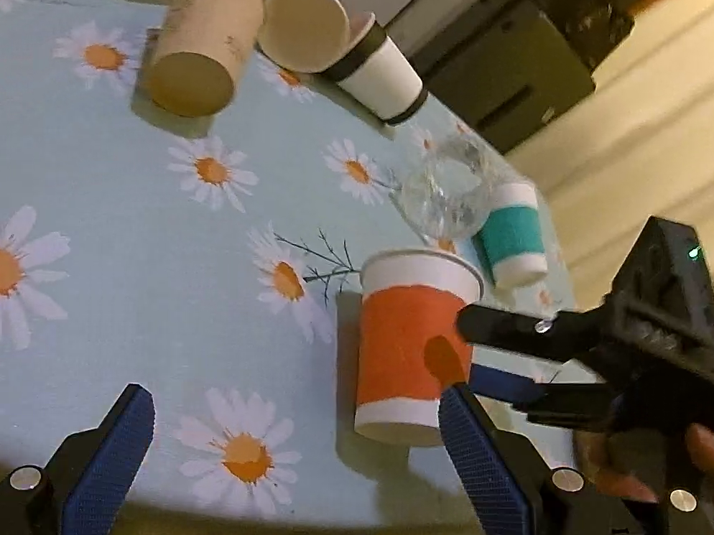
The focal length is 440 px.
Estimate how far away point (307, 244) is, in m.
0.266
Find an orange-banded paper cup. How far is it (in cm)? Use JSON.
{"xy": [406, 348], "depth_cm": 20.6}
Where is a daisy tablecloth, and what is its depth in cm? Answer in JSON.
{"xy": [25, 169], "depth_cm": 17.3}
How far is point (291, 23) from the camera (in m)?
0.313
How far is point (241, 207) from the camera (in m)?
0.246
